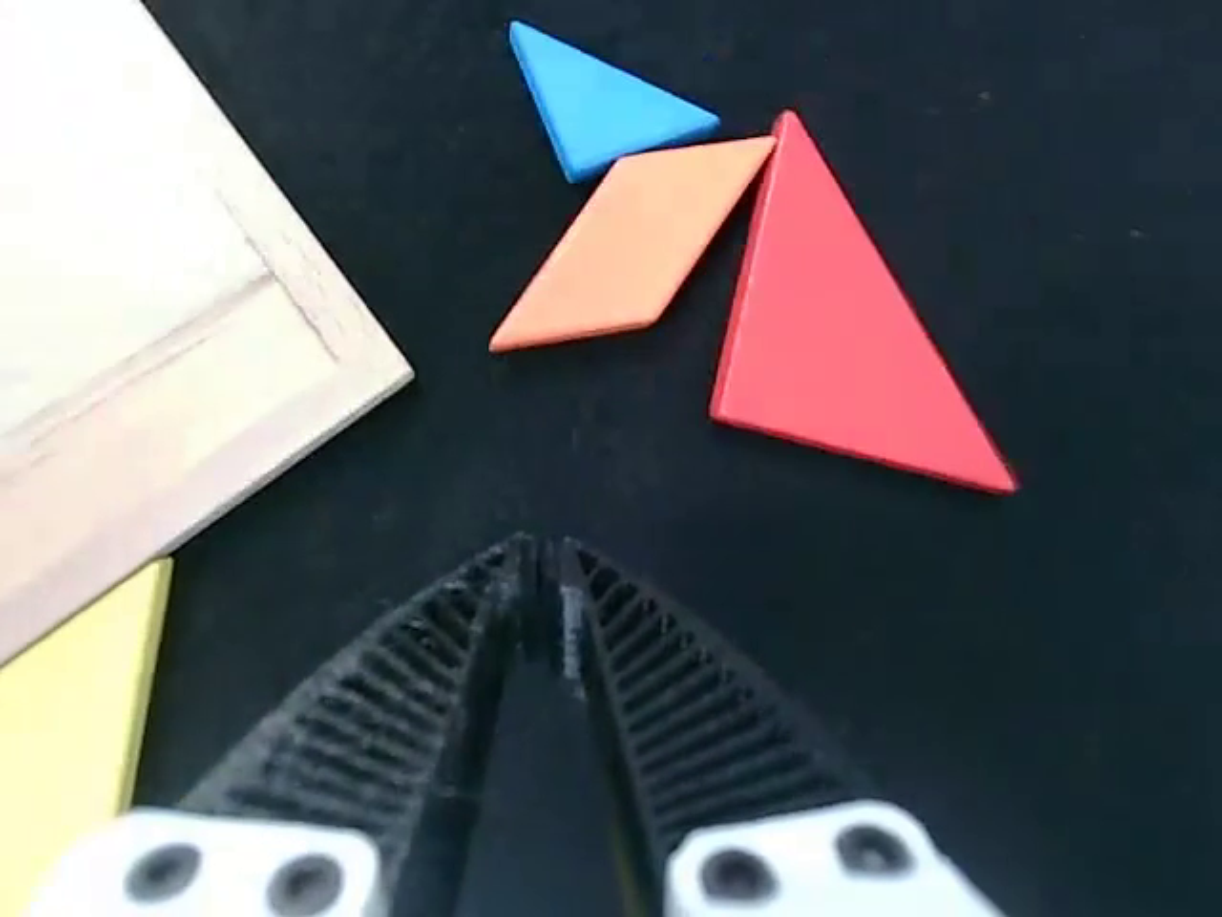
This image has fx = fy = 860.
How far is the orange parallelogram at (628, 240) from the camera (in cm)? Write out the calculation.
Actual size ≈ 2.5 cm
Edge pixels: (583, 209), (684, 280)
Size in the image = √((684 − 583)² + (280 − 209)²) = 123 px
Depth = focal length × actual size / size in the image = 860 × 2.5 / 123 = 17.5 cm
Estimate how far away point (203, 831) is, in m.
0.078
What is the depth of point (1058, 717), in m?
0.190
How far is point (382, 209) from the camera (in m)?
0.175
